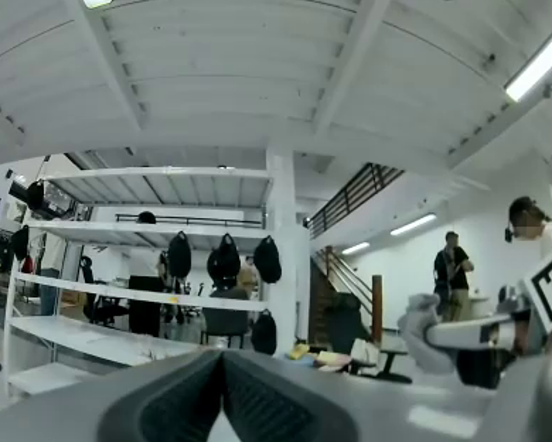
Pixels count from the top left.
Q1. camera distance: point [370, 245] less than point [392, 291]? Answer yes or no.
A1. no

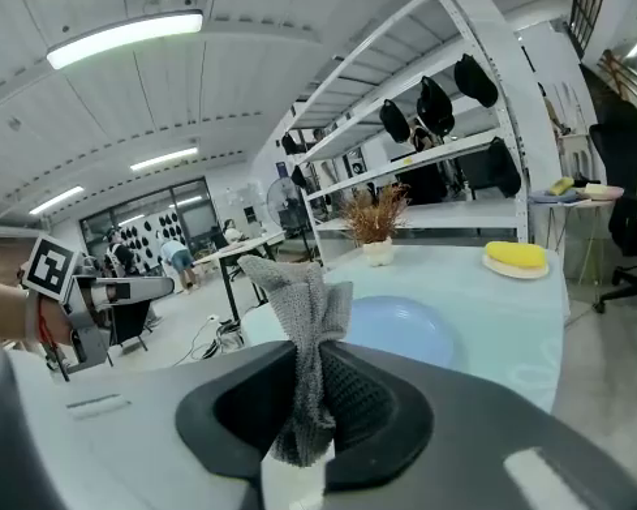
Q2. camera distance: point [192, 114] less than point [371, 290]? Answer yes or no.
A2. no

